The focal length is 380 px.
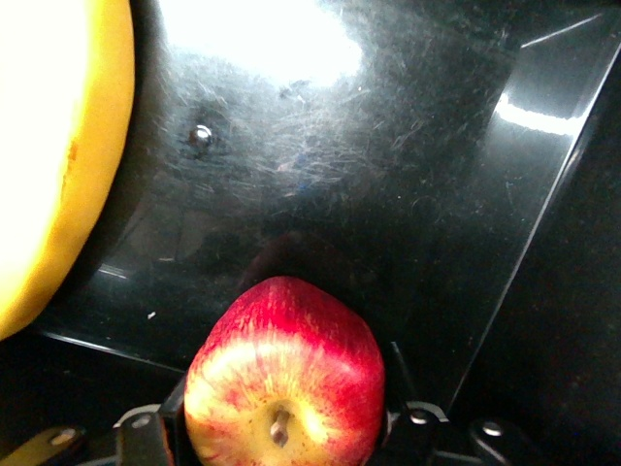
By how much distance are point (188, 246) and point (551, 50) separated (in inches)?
6.72

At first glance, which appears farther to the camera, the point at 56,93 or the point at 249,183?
the point at 249,183

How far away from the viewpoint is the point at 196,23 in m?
0.144

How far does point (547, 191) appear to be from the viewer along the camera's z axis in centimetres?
16.3

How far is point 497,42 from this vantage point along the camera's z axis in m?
0.147

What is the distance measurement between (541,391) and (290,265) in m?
0.111

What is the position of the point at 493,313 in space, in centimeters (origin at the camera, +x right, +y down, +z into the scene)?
(8.6, 3.6, 17.8)

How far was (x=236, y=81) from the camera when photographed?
0.491 ft

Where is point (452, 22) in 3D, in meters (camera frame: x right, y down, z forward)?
(0.054, -0.084, 0.145)

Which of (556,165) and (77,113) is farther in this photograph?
(556,165)

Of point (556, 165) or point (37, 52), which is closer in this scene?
point (37, 52)

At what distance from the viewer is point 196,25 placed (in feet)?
0.473

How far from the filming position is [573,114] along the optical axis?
15.4cm

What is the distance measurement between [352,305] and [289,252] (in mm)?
39

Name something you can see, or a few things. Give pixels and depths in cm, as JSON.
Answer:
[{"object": "apple", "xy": [286, 379], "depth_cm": 11.8}]

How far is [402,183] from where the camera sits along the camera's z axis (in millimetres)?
162

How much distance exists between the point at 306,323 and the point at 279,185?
6.3 cm

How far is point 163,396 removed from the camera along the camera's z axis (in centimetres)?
16.8
